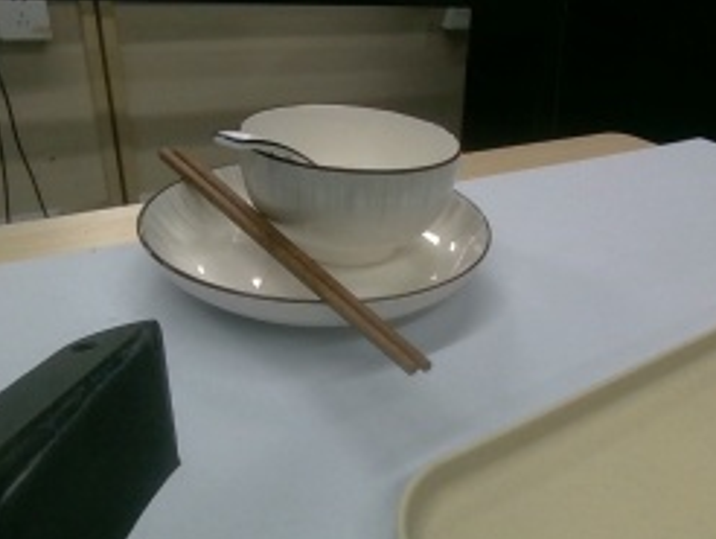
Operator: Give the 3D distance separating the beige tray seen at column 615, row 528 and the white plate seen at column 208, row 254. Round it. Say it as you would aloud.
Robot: nine inches
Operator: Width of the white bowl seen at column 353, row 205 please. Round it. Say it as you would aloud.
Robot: four inches
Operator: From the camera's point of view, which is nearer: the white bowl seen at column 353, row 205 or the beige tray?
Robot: the beige tray
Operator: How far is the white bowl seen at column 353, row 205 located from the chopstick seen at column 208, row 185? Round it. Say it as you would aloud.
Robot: four inches
